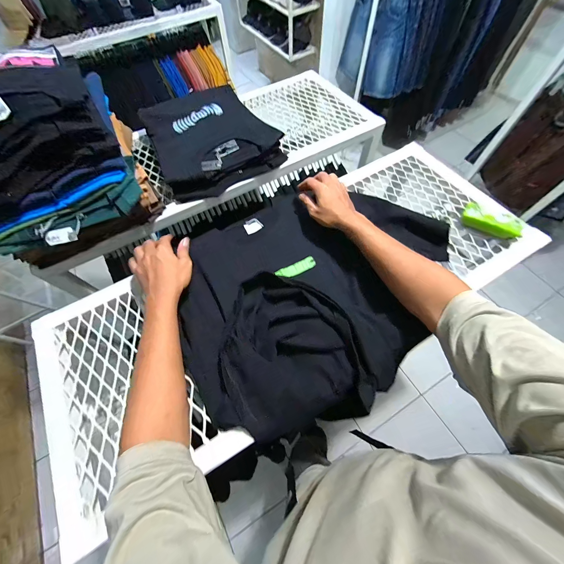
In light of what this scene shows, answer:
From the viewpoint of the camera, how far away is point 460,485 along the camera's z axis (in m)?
0.24

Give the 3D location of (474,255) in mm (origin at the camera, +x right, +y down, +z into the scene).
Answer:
(401, -55, 505)

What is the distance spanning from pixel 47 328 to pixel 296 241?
525 millimetres

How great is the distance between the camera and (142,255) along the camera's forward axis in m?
0.43

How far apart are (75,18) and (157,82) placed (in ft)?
1.20

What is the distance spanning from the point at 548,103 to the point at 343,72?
1294 millimetres

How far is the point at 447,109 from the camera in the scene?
2082mm

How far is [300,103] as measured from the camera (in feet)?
2.61

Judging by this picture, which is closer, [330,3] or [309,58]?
[330,3]

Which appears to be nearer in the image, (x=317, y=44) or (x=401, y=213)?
(x=401, y=213)

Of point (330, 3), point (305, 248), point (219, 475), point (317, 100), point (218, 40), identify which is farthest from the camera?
point (330, 3)

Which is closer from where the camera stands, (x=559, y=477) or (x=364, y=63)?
(x=559, y=477)

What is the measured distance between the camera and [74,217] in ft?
1.58

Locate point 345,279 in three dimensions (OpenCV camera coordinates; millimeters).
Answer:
(128, -4, 487)

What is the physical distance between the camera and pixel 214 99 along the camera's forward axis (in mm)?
731

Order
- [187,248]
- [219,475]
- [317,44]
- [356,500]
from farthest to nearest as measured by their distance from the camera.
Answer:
[317,44] → [219,475] → [187,248] → [356,500]

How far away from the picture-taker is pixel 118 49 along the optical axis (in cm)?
126.9

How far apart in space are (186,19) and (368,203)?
147.1 cm

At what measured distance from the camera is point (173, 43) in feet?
4.38

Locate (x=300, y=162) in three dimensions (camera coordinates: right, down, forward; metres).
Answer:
(0.069, -0.432, 0.877)

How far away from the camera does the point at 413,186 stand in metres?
0.60

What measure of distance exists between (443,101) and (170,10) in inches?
79.70

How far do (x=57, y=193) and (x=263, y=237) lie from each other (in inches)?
15.55
